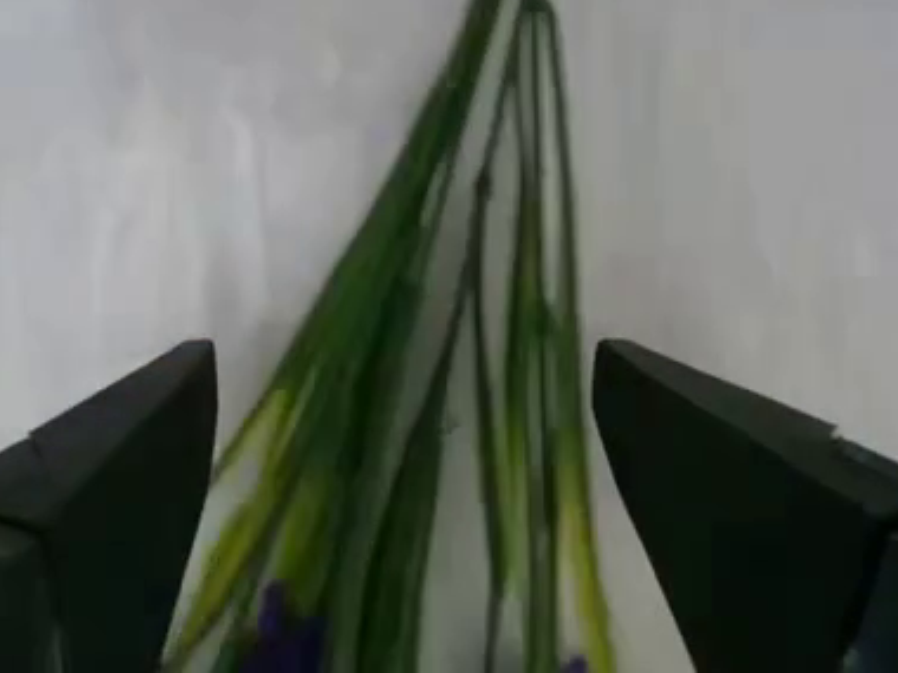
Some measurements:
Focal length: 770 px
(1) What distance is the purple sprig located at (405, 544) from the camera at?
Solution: ~142 mm.
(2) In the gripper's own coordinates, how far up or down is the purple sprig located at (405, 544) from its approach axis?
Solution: Down by 43 mm.
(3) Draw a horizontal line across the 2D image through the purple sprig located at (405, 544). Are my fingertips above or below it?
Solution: Above.
